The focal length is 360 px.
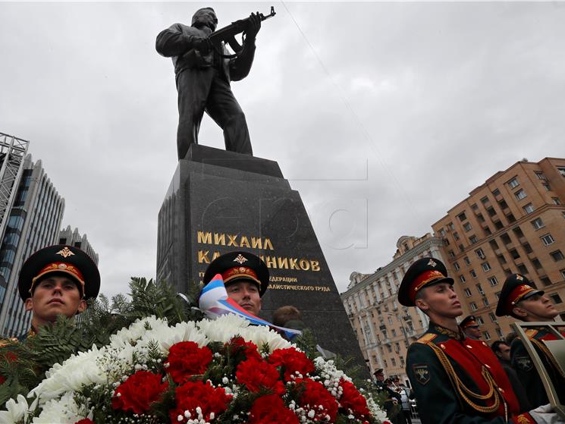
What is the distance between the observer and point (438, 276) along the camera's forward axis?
111 inches

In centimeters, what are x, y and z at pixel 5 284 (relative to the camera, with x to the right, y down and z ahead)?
(-3843, 1001, 4958)

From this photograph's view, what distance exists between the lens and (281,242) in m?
6.07

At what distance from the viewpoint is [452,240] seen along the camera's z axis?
56702 mm

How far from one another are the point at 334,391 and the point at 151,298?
0.89 meters

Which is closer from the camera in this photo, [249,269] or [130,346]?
[130,346]

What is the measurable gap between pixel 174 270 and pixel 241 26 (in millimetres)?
5478

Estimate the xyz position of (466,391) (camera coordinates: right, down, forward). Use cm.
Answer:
(115, 113, 222)

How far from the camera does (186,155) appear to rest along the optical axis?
280 inches

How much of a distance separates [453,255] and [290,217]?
57.0 meters

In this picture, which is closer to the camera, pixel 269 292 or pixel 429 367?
pixel 429 367

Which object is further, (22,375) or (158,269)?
(158,269)

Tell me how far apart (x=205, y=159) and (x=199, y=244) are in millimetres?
2228

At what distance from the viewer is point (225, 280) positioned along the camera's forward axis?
278cm

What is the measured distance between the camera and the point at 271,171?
7.52 metres

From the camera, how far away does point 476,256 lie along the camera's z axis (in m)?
52.2

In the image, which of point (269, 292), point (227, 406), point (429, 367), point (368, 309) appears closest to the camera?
point (227, 406)

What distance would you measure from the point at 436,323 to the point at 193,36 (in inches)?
277

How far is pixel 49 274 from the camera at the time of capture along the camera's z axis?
2242 mm

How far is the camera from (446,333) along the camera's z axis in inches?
102

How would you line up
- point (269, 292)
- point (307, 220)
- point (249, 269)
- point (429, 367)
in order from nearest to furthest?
point (429, 367)
point (249, 269)
point (269, 292)
point (307, 220)

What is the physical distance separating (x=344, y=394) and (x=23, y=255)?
6622 centimetres

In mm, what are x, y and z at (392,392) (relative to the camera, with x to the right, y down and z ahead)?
(2549, 4187, 8236)
